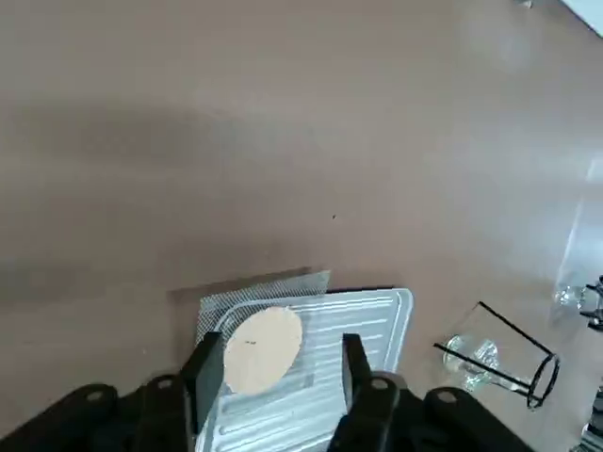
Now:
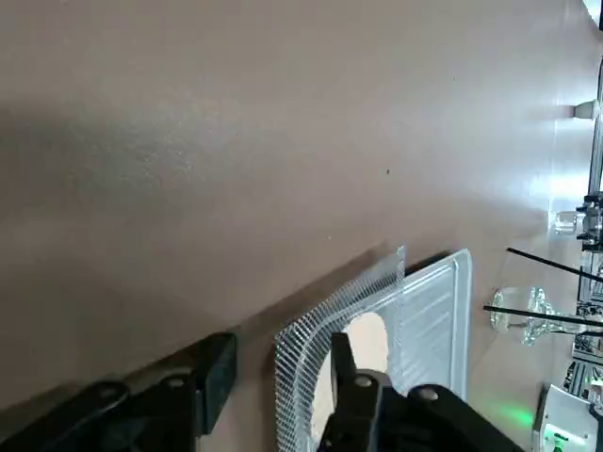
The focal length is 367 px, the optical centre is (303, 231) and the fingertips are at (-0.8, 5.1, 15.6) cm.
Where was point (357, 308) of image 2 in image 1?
[274, 303]
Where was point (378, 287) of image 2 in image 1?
[298, 294]
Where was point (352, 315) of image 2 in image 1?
[268, 306]
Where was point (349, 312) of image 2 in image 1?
[265, 303]
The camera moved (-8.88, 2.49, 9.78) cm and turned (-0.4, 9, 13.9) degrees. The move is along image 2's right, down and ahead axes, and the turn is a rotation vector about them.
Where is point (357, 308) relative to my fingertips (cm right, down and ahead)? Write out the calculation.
Match in image 1: (274, 303)
Lens distortion: small
Without the rotation = (274, 303) rotated by (0.4, -9, -13.9) degrees = (234, 314)
Parallax in x = 234 - 357 = -123 px
Pixels from centre = 234 - 303 = -69 px
Depth = (focal length × move right - pixels from centre × move ahead) / parallax = (367 × (-8.88) - (-69) × 9.78) / (-123) = (-3258.96 - (-674.82)) / (-123) = -2584.14 / (-123) = 21.0 cm
Right of the camera = (x - centre x) × depth / focal length = (357 - 303) × 21.0 / 367 = 3.1 cm
Down from the camera = (y - centre y) × depth / focal length = (308 - 231) × 21.0 / 367 = 4.4 cm
Offset = (right, down, depth) - fingertips = (3.1, 4.4, 21.0) - (-0.8, 5.1, 15.6) = (3.9, -0.7, 5.4) cm
Between the fingers? no
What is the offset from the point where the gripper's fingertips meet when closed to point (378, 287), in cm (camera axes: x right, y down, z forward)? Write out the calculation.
Match in image 1: (298, 294)
Lens distortion: small
Without the rotation = (298, 294) rotated by (0.4, -9, -13.9) degrees = (256, 298)
Parallax in x = 256 - 378 = -122 px
Pixels from centre = 256 - 303 = -47 px
Depth = (focal length × move right - pixels from centre × move ahead) / parallax = (367 × (-8.88) - (-47) × 9.78) / (-122) = (-3258.96 - (-459.66)) / (-122) = -2799.3 / (-122) = 22.9 cm
Right of the camera = (x - centre x) × depth / focal length = (378 - 303) × 22.9 / 367 = 4.7 cm
Down from the camera = (y - centre y) × depth / focal length = (287 - 231) × 22.9 / 367 = 3.5 cm
Offset = (right, down, depth) - fingertips = (4.7, 3.5, 22.9) - (-0.8, 5.1, 15.6) = (5.5, -1.6, 7.3) cm
Between the fingers? no
